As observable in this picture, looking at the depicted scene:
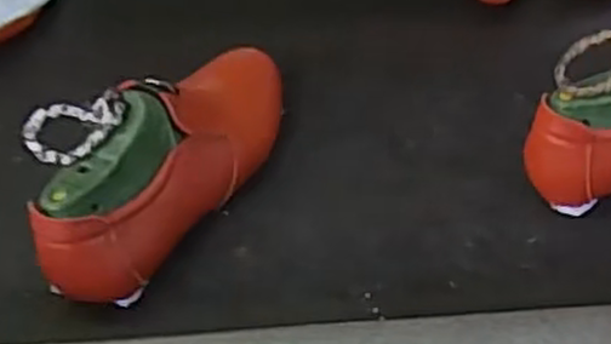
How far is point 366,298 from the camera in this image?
1.912ft

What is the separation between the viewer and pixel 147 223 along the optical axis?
0.594 metres

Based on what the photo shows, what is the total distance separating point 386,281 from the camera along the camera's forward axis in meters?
0.593

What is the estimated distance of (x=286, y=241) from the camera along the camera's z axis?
0.625 metres

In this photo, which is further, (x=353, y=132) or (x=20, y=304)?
(x=353, y=132)

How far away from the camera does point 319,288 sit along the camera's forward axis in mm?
591

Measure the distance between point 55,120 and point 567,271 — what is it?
1.149 ft

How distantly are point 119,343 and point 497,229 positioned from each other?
0.271 meters

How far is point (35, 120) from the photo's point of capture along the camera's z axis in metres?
0.577

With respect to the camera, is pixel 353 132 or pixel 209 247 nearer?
pixel 209 247

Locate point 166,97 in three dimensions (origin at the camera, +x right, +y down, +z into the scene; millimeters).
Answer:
(-94, -51, 628)

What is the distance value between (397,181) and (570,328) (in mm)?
210

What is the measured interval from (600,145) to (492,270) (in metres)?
0.117

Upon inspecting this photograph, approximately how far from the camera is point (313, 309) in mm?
574

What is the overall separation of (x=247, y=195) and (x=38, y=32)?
1.032 ft

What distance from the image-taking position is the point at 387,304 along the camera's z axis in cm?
57.7

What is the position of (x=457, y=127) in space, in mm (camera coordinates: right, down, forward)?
(123, -36, 702)

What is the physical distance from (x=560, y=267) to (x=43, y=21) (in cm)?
54.7

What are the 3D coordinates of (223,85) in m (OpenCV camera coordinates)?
(-0.059, -0.064, 0.671)

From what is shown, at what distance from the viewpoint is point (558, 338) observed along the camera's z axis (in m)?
0.491
